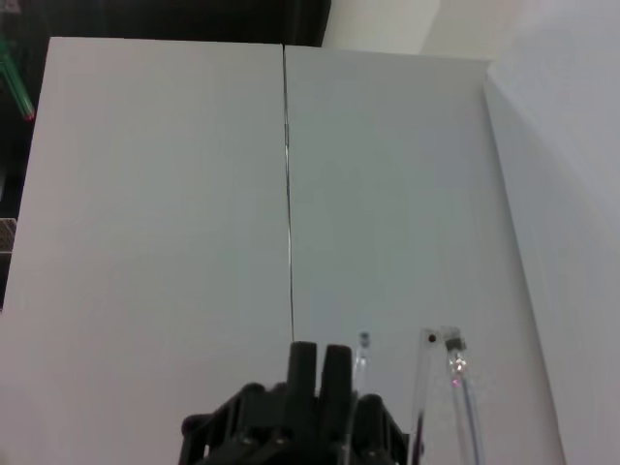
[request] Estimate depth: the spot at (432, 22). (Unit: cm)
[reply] 188.8 centimetres
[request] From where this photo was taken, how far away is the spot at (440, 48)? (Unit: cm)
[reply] 183.3 centimetres
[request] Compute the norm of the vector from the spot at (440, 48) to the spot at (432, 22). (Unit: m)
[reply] 0.116 metres
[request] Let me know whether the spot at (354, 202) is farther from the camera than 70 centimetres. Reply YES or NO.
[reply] YES
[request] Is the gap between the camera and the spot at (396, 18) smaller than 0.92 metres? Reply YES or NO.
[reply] NO
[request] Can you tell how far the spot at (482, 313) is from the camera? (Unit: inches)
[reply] 36.0 inches
